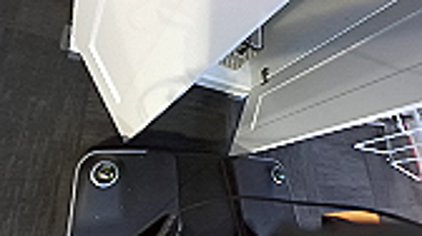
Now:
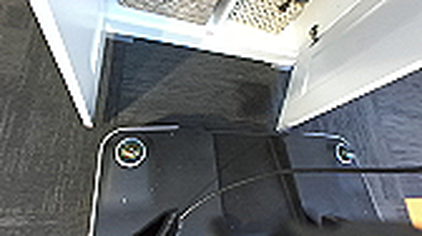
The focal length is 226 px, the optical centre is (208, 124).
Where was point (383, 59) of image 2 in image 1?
[308, 108]
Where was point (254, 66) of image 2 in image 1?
[215, 96]
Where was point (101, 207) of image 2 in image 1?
[76, 224]
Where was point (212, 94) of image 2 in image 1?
[174, 117]
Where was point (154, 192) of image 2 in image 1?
[124, 209]
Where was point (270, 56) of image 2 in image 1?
[227, 88]
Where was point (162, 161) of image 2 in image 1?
[132, 182]
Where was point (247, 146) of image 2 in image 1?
[203, 169]
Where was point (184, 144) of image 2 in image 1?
[152, 166]
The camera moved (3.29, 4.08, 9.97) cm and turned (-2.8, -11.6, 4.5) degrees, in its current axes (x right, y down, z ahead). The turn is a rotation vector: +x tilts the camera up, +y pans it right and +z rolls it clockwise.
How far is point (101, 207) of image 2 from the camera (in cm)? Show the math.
In image 1: (76, 224)
Lens distortion: small
Corrected for the turn = (76, 224) rotated by (2.8, 11.6, -4.5) degrees = (140, 211)
Parallax in x = 140 − 101 = 39 px
Pixels from centre = 140 − 208 = -68 px
Depth = (focal length × move right − pixels from centre × move ahead) ÷ parallax = (226 × 3.29 − (-68) × 9.97) ÷ 39 = (743.54 − (-677.96)) ÷ 39 = 1421.5 ÷ 39 = 36.4 cm
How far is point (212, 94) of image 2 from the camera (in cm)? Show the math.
In image 1: (174, 117)
Lens distortion: small
Corrected for the turn = (174, 117) rotated by (2.8, 11.6, -4.5) degrees = (219, 107)
Parallax in y = 107 − 94 = 13 px
Pixels from centre = 107 − 124 = -17 px
Depth = (focal length × move down − pixels from centre × move ahead) ÷ parallax = (226 × 4.08 − (-17) × 9.97) ÷ 13 = (922.08 − (-169.49)) ÷ 13 = 1091.57 ÷ 13 = 84.0 cm
